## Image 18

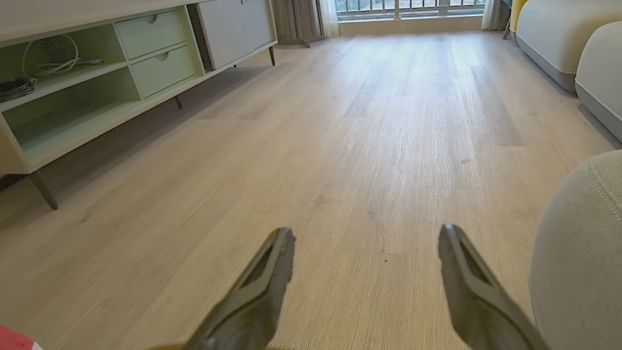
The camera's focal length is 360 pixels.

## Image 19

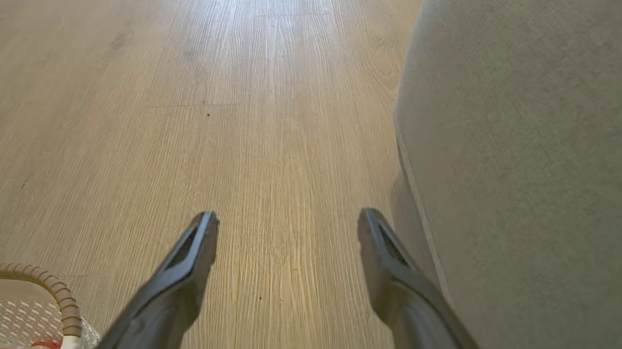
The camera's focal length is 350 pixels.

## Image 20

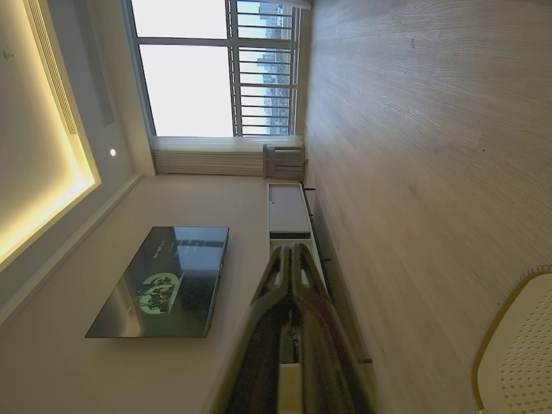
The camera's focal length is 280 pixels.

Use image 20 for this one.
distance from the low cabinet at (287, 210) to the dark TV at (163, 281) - 112 cm.
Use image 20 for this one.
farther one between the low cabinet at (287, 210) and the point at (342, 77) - The low cabinet at (287, 210).
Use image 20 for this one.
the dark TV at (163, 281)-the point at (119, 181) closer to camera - The dark TV at (163, 281).
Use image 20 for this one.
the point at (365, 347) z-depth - 154 cm.
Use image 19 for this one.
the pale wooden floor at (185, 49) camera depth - 72 cm.
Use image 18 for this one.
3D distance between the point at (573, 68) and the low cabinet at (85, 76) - 195 cm.
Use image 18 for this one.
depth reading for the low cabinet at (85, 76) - 134 cm.
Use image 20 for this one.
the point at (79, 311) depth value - 212 cm.
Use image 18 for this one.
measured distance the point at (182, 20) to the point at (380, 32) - 239 cm.
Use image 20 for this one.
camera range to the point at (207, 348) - 183 cm.
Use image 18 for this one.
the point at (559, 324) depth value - 40 cm.
